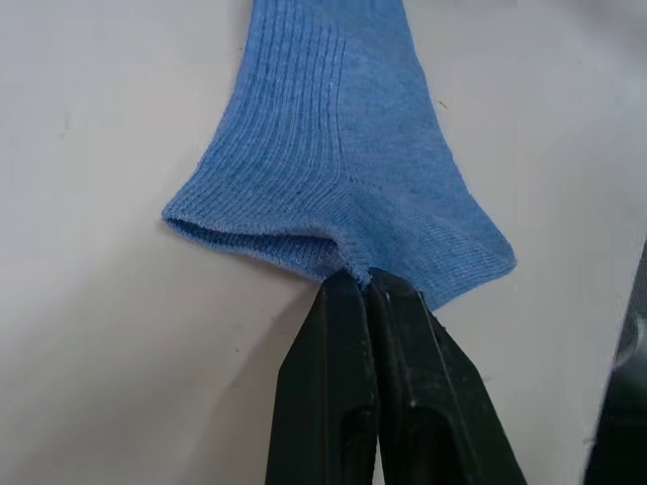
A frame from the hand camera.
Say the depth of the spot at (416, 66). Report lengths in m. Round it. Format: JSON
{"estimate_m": 0.16}
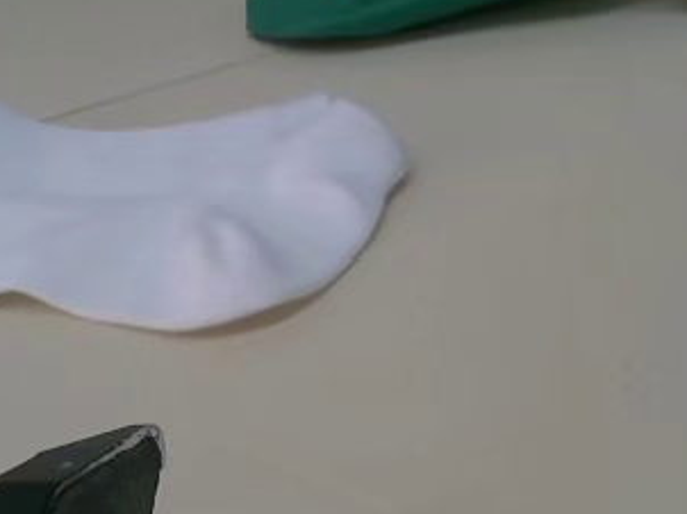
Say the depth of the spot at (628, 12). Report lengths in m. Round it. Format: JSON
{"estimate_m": 0.29}
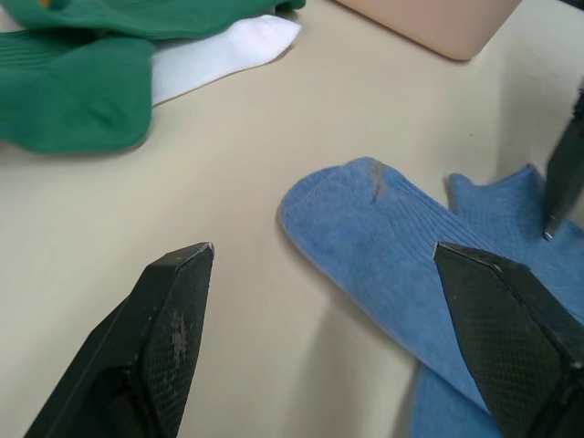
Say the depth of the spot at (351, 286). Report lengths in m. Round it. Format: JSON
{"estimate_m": 0.15}
